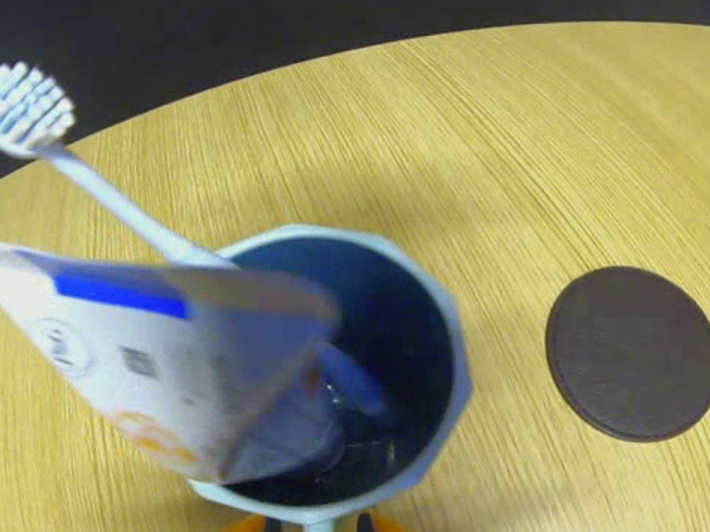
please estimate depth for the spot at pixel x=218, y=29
Maybe 0.317 m.

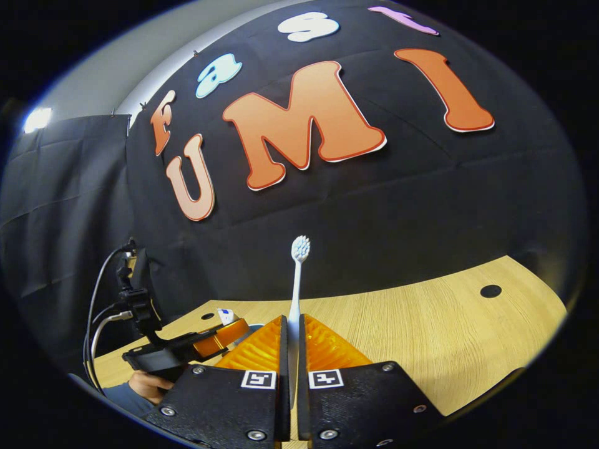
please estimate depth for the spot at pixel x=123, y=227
Maybe 0.719 m.

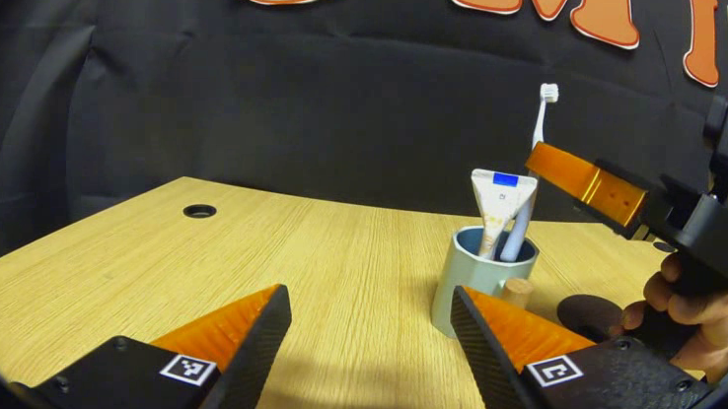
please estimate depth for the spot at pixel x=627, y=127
Maybe 0.446 m.

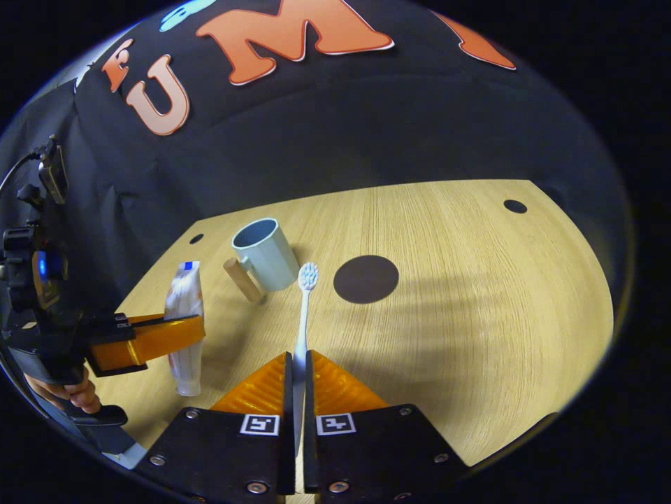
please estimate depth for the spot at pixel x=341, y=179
Maybe 0.499 m.

